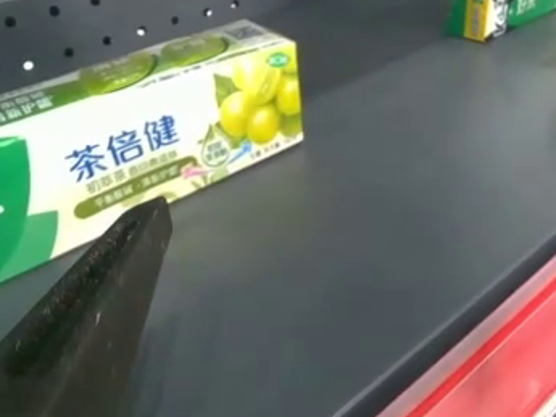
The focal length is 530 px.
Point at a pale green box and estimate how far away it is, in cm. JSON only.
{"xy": [28, 177], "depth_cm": 19.1}
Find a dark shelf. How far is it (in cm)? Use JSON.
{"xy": [429, 226], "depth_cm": 21.7}
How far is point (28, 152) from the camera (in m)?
0.187
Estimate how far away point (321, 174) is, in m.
0.247
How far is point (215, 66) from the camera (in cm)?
21.5
